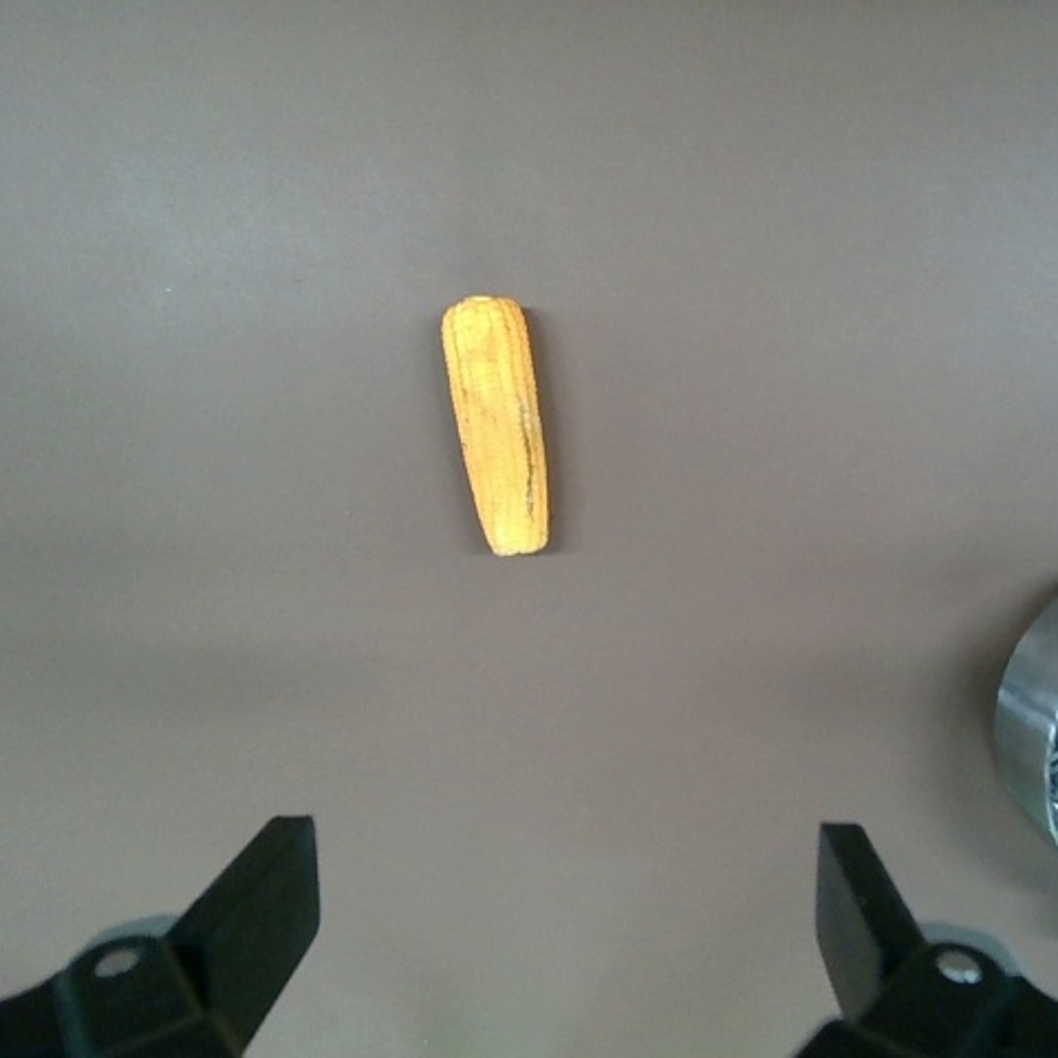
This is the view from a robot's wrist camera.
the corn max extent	153 millimeters
